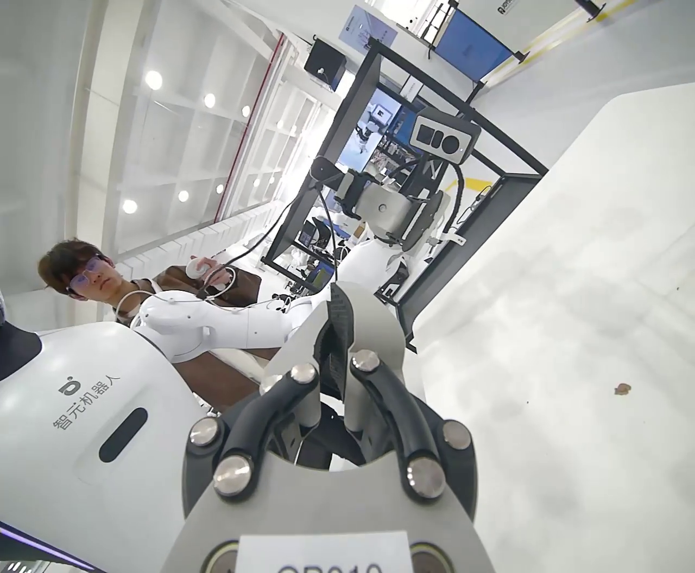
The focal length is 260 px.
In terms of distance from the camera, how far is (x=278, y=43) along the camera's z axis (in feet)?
12.775

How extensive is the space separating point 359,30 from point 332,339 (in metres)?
3.843

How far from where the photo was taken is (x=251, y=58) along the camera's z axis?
3679 mm

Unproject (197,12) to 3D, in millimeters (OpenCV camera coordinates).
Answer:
(-1478, -2903, 2578)

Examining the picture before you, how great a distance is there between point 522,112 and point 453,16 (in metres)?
1.259

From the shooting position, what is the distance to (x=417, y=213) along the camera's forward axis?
0.307 meters

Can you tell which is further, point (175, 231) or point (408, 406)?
point (175, 231)

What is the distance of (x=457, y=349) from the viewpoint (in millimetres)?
454

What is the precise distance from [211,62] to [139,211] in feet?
6.941

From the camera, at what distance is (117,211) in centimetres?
295.8

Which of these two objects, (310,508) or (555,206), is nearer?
(310,508)

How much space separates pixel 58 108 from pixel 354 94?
9.647ft

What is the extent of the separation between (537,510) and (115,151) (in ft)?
12.028

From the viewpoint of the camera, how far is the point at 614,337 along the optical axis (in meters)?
0.244

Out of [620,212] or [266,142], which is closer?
[620,212]

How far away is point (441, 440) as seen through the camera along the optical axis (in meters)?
0.068

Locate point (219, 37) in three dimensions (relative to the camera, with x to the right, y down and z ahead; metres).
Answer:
(-1.423, -3.002, 3.014)

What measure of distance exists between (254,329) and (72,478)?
332mm

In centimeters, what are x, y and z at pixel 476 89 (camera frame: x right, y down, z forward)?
(162.6, -224.7, 287.9)

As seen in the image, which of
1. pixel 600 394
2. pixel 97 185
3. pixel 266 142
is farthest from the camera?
pixel 266 142

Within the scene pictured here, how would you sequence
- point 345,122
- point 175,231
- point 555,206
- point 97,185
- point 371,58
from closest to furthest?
point 555,206, point 371,58, point 345,122, point 97,185, point 175,231

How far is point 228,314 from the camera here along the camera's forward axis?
551 millimetres

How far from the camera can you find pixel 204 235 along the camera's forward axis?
443.4 cm
